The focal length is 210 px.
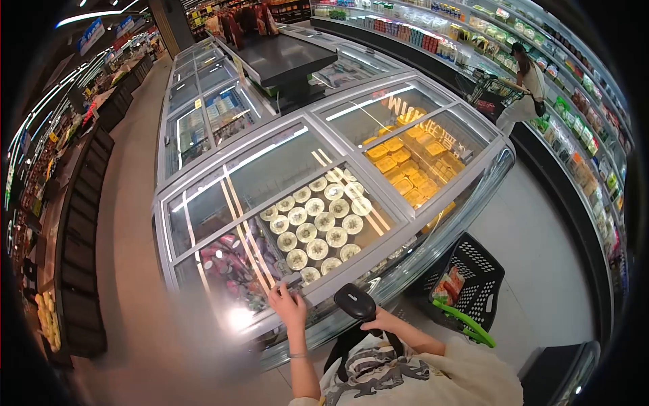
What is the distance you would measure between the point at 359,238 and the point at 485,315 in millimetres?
812

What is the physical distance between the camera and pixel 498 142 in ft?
2.376

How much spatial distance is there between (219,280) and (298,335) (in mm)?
623

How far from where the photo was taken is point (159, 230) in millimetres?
647

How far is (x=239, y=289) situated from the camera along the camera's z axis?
2.879 ft

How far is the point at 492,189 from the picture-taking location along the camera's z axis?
2.507 feet

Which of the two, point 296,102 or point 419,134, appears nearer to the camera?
point 296,102

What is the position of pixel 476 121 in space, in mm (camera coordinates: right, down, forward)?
(854, -458, 869)

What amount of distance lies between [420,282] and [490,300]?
46.1 cm

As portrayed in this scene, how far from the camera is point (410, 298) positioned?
1.141 meters

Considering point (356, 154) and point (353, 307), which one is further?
point (356, 154)

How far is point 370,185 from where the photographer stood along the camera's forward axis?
2.235 ft

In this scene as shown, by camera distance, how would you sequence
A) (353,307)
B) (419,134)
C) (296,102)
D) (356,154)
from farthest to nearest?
1. (419,134)
2. (296,102)
3. (356,154)
4. (353,307)

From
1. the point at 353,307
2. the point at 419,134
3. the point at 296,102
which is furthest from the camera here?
the point at 419,134

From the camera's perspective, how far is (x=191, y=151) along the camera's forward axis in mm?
1296

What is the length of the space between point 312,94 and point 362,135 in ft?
1.220

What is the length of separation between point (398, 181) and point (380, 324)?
0.889m

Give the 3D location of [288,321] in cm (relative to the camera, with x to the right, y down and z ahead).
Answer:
(-8.7, 28.6, 44.2)

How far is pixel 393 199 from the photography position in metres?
0.634

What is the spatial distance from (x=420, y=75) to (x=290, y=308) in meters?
1.398

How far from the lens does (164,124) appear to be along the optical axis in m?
1.063

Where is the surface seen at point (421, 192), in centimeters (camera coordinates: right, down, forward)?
(55.7, -6.4, 109.5)
